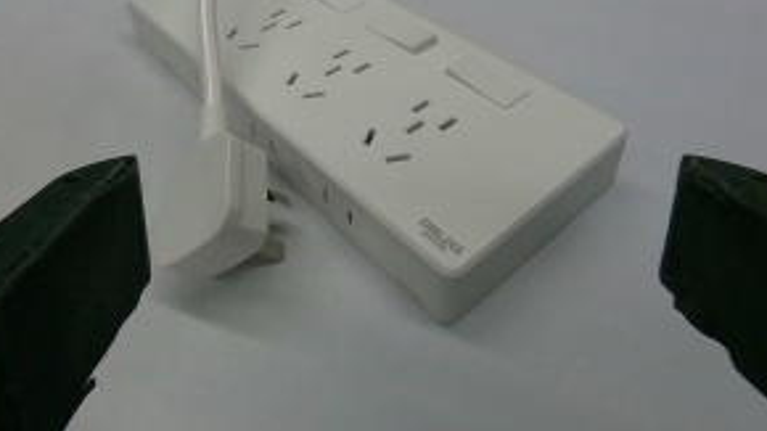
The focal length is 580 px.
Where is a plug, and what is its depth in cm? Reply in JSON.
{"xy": [215, 212], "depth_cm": 15.6}
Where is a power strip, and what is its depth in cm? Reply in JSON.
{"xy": [443, 154], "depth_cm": 18.3}
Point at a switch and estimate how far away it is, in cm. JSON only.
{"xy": [469, 70], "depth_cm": 21.2}
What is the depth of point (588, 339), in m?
0.160
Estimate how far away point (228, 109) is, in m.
0.225
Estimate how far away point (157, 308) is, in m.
0.175
